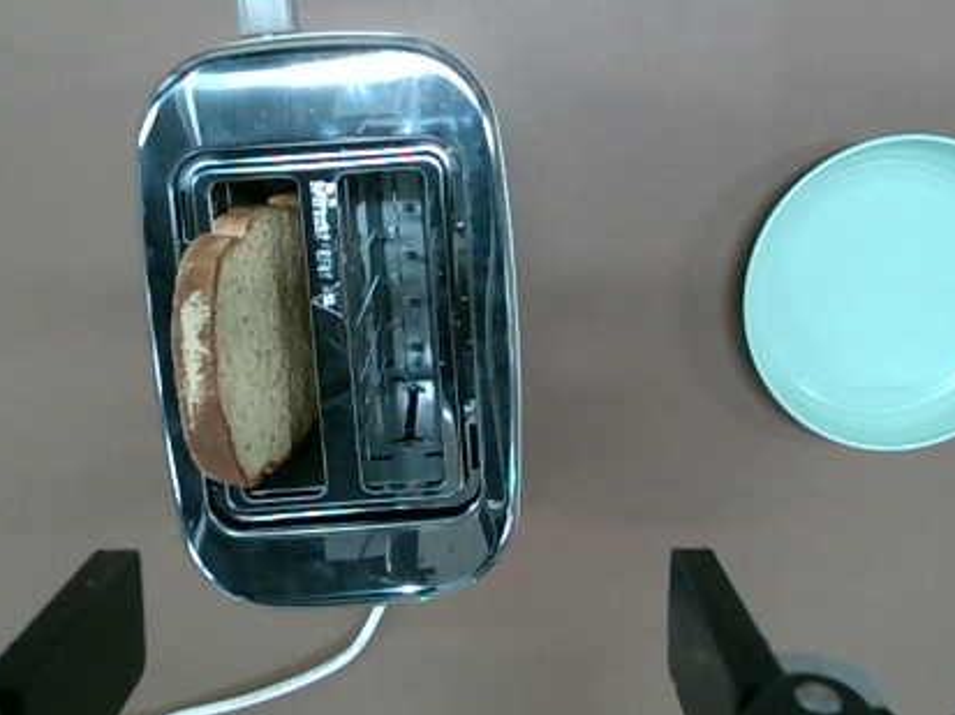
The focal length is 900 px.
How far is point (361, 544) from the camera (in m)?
0.390
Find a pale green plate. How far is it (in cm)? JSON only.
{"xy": [902, 276], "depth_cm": 56.3}
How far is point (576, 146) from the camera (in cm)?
55.0
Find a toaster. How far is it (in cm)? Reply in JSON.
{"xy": [394, 507], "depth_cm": 39.1}
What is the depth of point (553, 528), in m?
0.589
